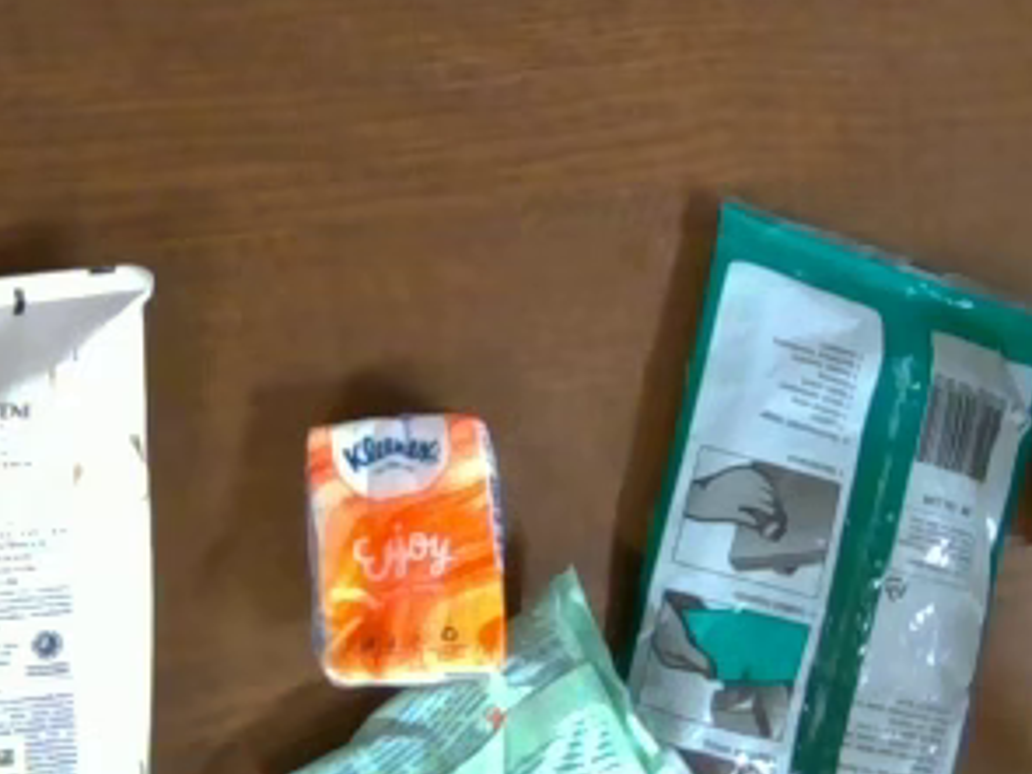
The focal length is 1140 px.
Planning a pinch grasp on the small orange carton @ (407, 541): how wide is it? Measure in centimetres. 5
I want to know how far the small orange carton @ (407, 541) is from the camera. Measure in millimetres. 330
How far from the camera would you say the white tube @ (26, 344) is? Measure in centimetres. 31
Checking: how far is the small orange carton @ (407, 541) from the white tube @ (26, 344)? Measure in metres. 0.12
